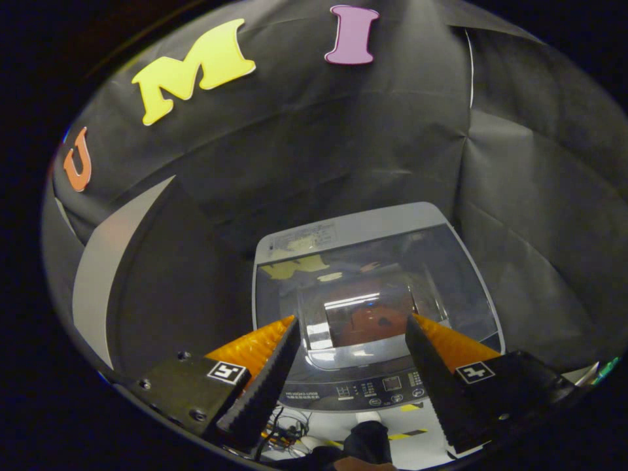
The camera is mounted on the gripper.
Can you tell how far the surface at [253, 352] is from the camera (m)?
0.099 m
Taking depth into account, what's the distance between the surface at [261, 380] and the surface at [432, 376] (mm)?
85 mm
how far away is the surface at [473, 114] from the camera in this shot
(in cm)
38.7 cm
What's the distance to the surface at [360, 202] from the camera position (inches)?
29.5 in
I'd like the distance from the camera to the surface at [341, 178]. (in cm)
68.2 cm
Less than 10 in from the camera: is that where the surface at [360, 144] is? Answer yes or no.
no
